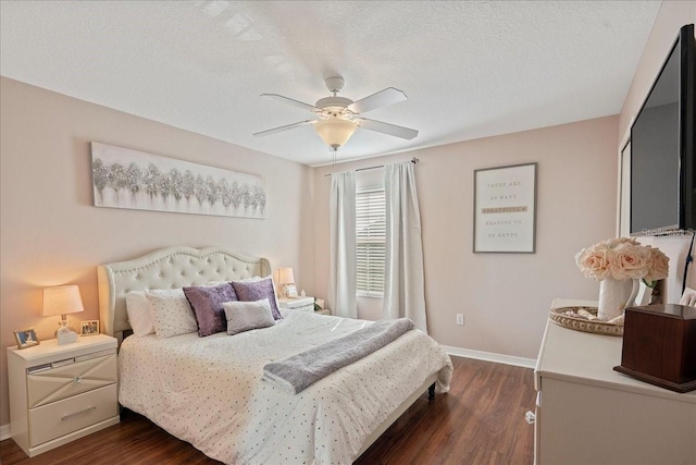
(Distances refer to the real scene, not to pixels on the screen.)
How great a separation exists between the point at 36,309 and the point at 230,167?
225 cm

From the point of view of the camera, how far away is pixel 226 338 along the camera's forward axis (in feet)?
9.13

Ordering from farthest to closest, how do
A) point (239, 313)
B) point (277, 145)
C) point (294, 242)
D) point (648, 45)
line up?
point (294, 242) → point (277, 145) → point (239, 313) → point (648, 45)

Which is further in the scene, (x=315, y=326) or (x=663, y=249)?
(x=315, y=326)

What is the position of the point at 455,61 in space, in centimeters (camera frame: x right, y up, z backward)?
(71, 113, -229)

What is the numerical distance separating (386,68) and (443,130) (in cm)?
156

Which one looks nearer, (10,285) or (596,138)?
(10,285)

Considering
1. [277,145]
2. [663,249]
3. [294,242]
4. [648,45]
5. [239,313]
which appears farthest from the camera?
[294,242]

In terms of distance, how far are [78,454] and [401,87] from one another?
3.41 m

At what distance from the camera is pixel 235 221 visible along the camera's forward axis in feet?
13.7

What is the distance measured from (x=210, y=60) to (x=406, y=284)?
10.6 ft

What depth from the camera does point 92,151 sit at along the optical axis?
9.62 ft

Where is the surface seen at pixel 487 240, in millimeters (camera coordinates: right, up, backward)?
(1596, -87, -3959)

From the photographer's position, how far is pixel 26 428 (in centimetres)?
229

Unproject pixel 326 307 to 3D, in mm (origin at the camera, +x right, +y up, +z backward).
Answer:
(-316, -1117, -5160)

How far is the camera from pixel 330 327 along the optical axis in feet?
10.2

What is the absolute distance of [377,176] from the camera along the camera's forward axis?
15.8 feet

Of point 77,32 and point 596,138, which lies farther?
point 596,138

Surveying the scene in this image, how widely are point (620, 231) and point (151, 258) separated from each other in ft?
13.9

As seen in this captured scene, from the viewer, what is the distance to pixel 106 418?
8.58ft

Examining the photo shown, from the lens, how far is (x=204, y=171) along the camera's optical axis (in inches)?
150

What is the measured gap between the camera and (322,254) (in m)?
5.34

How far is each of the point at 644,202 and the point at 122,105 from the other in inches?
146
